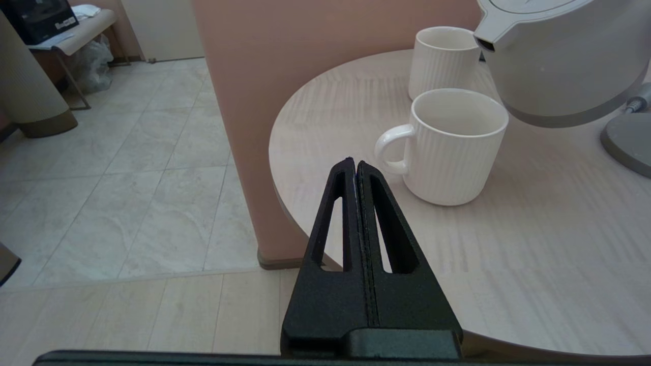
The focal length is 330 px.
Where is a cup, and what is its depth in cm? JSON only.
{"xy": [441, 61], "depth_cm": 43.4}
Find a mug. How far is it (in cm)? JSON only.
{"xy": [452, 147], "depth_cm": 29.3}
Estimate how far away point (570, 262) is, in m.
0.291
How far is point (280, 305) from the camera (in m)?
1.001
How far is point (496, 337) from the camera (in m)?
0.244
